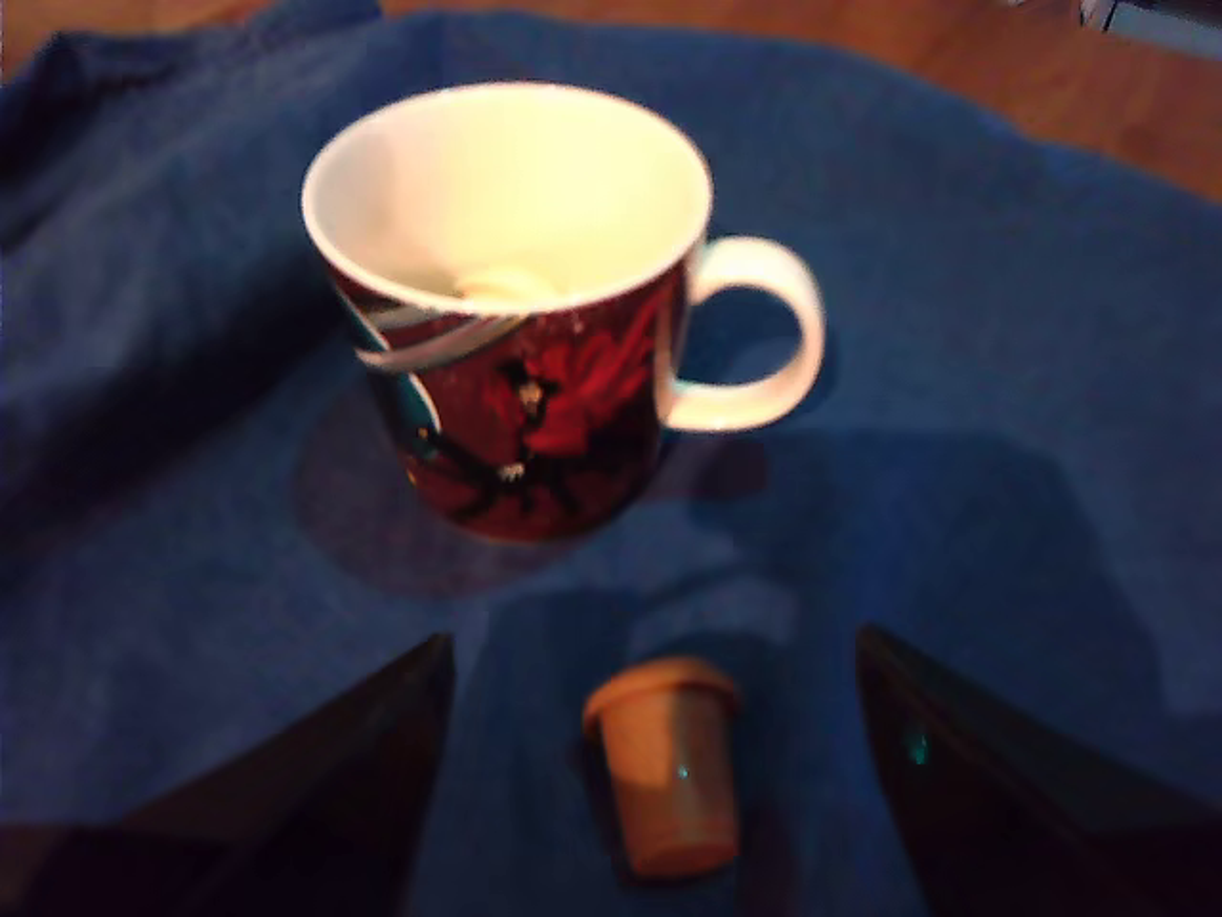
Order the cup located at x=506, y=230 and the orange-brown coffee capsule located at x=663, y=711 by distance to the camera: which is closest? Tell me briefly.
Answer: the orange-brown coffee capsule
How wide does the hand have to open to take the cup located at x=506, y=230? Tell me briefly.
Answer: Approximately 7.3 cm.
